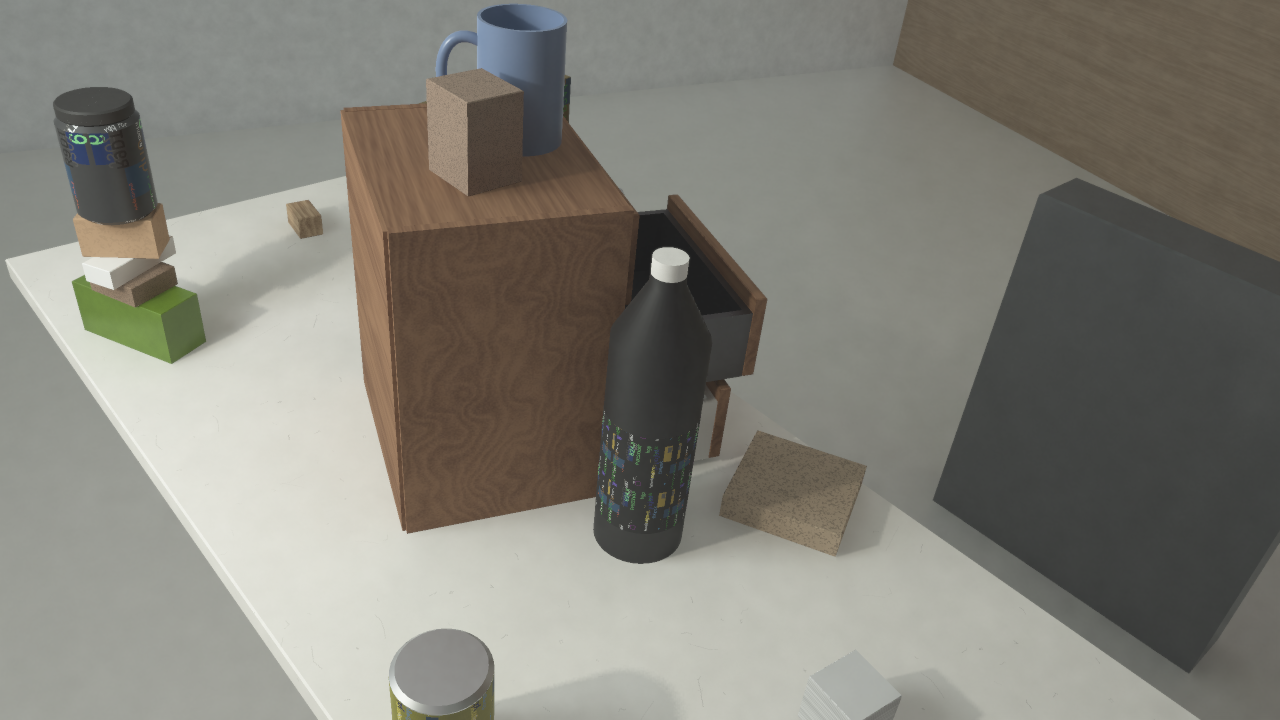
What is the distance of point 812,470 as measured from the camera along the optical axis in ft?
3.45

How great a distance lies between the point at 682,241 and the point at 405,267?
385mm

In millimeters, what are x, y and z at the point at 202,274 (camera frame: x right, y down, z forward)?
(-566, -111, 1306)

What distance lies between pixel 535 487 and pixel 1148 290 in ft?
4.55

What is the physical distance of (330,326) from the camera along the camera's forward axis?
1237 mm

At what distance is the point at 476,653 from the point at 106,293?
682 mm

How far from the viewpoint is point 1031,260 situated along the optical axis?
2.03 metres

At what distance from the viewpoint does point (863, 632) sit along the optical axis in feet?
3.01

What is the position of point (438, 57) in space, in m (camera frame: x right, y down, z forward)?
(-0.178, -0.268, 0.893)

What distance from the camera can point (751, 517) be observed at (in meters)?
1.01

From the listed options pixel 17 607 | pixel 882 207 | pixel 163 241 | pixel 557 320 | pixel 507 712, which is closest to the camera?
pixel 507 712

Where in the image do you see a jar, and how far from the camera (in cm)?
(105, 155), 102.2 cm

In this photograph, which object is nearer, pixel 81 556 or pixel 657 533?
pixel 657 533

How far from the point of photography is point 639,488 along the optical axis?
2.976 ft

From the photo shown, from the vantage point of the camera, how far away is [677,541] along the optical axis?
97.6 cm

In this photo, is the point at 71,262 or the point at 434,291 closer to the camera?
the point at 434,291

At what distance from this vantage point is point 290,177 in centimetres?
352.6

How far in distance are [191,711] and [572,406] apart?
4.174ft

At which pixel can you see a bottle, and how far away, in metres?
[651,415], 0.859 metres
